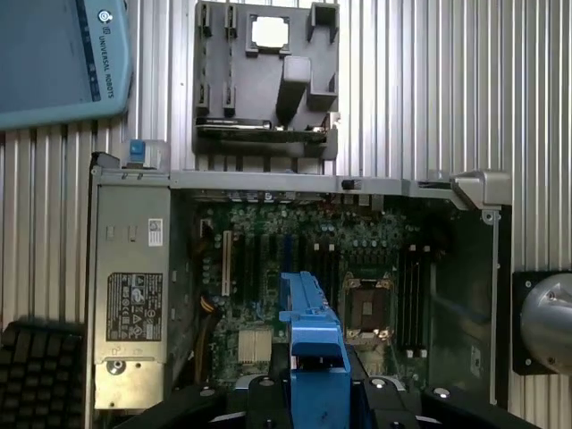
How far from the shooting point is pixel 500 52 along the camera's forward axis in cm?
53.8

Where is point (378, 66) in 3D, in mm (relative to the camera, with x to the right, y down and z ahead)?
(138, -226, 519)

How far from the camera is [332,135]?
0.507 m

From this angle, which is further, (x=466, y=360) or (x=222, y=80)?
(x=222, y=80)

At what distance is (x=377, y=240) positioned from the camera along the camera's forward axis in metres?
0.496

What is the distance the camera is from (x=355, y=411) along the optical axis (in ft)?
0.338

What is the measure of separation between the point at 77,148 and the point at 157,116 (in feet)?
0.390

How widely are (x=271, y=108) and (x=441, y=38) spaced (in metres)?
0.285

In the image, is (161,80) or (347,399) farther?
(161,80)

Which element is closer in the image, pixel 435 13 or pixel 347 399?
pixel 347 399

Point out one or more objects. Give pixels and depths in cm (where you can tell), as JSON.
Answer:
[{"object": "board", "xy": [295, 269]}, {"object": "holder", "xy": [264, 85], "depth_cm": 49.4}, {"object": "box", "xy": [132, 305], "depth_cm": 32.7}, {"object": "disk", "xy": [313, 349], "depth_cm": 10.9}]

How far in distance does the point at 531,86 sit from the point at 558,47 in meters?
0.078

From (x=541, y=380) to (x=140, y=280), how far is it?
0.610 m

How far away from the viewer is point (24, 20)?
17.81 inches

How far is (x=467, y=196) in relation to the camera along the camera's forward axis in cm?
35.5

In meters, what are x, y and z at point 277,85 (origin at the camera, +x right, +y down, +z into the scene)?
(-0.011, -0.188, 0.496)

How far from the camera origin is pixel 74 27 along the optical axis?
451 mm

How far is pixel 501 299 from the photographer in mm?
354
